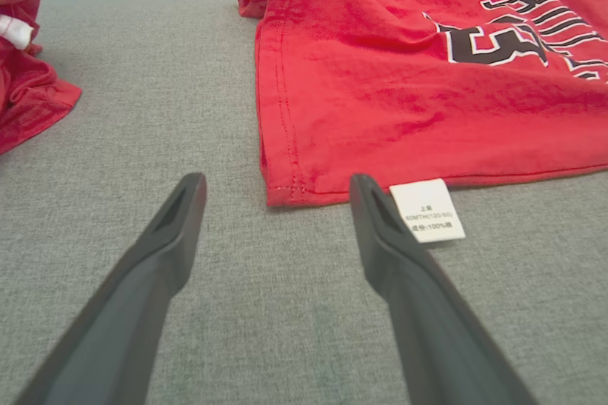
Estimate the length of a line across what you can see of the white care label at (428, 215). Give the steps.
Actual size ≈ 2.9 cm
Opposite edges: (415, 182), (438, 240)
Apparent size = √((438 - 415)² + (240 - 182)²) = 62 px
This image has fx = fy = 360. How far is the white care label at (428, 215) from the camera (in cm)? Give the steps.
Depth = focal length × actual size / apparent size = 360 × 2.9 / 62 = 16.8 cm
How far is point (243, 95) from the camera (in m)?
0.233
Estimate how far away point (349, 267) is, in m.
0.154
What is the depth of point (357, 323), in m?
0.140
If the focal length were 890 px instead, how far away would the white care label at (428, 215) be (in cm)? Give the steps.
Depth = focal length × actual size / apparent size = 890 × 2.9 / 62 = 41.6 cm
